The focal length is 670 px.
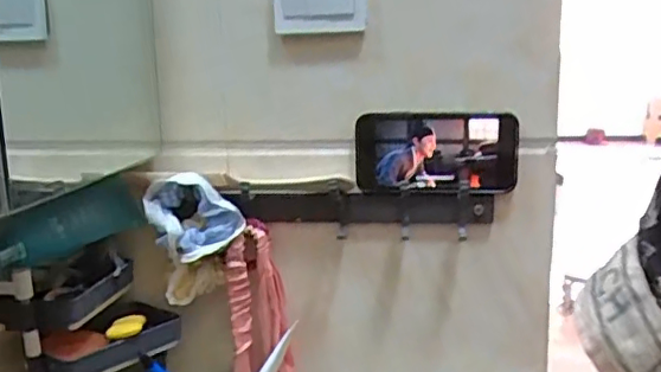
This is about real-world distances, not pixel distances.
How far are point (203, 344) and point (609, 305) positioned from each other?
483mm

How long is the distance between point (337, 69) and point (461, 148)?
0.138m

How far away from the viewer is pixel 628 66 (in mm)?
631

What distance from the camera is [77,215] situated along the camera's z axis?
2.059 ft

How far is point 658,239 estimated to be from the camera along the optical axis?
319 millimetres

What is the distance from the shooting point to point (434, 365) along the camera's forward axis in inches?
26.62

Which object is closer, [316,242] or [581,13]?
[581,13]

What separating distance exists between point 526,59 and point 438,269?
21.5 centimetres

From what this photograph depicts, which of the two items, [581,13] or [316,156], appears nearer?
[581,13]

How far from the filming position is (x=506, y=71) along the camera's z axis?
24.25 inches

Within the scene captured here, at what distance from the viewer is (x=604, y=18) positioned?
1.998 feet

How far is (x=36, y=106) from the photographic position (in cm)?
74.1

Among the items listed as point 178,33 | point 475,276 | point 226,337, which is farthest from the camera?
point 226,337

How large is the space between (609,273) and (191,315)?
452 mm

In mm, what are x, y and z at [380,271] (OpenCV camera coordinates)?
(50, 85, 663)

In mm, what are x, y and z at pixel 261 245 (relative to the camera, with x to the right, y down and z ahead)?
(-68, 59, 662)

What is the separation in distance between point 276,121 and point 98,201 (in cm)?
18.9

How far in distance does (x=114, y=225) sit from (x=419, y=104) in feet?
1.056

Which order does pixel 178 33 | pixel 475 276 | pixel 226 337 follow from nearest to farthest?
pixel 178 33 → pixel 475 276 → pixel 226 337

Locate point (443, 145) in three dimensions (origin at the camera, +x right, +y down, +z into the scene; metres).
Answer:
(0.106, -0.038, 0.629)

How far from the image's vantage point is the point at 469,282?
0.655 metres

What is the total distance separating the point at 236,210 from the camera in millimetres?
650
